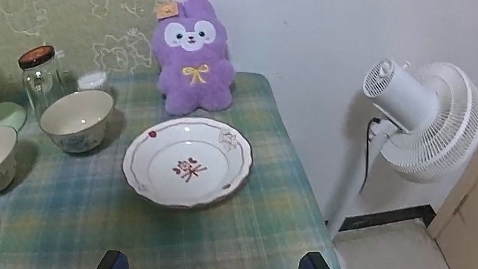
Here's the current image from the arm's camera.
From the camera, how far is the purple plush rabbit @ x=188, y=43?
50.6 cm
What's the minimum gripper opening that fits around the purple plush rabbit @ x=188, y=43?
12.1 cm
